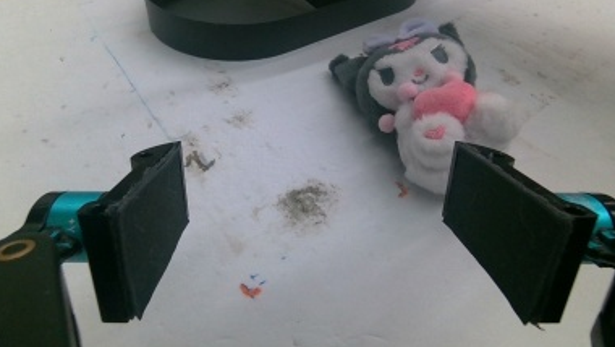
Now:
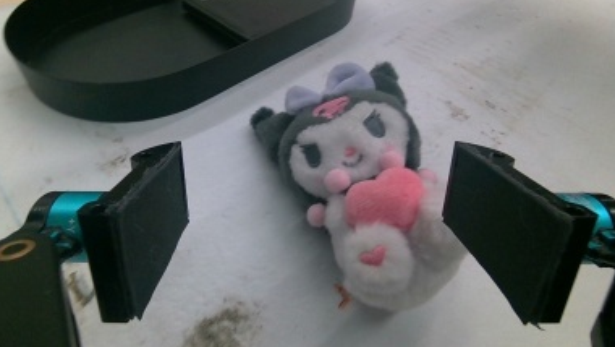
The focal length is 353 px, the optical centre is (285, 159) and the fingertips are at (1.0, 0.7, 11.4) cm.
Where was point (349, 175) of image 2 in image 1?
[417, 87]
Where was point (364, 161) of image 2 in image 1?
[430, 79]
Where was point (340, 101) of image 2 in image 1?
[411, 40]
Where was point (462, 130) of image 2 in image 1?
[512, 91]
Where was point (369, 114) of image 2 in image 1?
[436, 46]
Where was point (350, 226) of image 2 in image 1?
[417, 117]
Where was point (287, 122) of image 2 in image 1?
[362, 60]
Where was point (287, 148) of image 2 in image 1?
[365, 73]
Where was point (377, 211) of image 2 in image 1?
[440, 105]
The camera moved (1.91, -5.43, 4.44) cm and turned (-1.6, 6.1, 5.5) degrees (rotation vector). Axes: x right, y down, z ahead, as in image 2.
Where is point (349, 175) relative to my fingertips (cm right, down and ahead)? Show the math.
Same point in image 1: (417, 87)
Lens distortion: small
Without the rotation = (417, 87) rotated by (1.6, -6.1, -5.5) degrees = (369, 69)
Disparity in y = 69 - 175 = -106 px
Pixels from centre = 69 - 159 = -90 px
Depth = (focal length × move down - pixels from centre × move ahead) / disparity = (353 × (-5.43) - (-90) × 4.44) / (-106) = (-1916.79 - (-399.6)) / (-106) = -1517.19 / (-106) = 14.3 cm
Right of the camera = (x - centre x) × depth / focal length = (349 - 285) × 14.3 / 353 = 2.6 cm
Down from the camera = (y - centre y) × depth / focal length = (175 - 159) × 14.3 / 353 = 0.6 cm
Offset = (right, down, depth) - fingertips = (2.6, 0.6, 14.3) - (1.0, 0.7, 11.4) = (1.6, -0.1, 2.9) cm
Between the fingers? no
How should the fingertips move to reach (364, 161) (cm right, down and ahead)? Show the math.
Same point in image 1: (430, 79)
Lens distortion: small
Without the rotation = (430, 79) rotated by (1.6, -6.1, -5.5) degrees = (380, 60)
Disparity in y = 60 - 161 = -101 px
Pixels from centre = 60 - 159 = -99 px
Depth = (focal length × move down - pixels from centre × move ahead) / disparity = (353 × (-5.43) - (-99) × 4.44) / (-101) = (-1916.79 - (-439.56)) / (-101) = -1477.23 / (-101) = 14.6 cm
Right of the camera = (x - centre x) × depth / focal length = (364 - 285) × 14.6 / 353 = 3.3 cm
Down from the camera = (y - centre y) × depth / focal length = (161 - 159) × 14.6 / 353 = 0.1 cm
Offset = (right, down, depth) - fingertips = (3.3, 0.1, 14.6) - (1.0, 0.7, 11.4) = (2.3, -0.6, 3.2) cm
Between the fingers? no
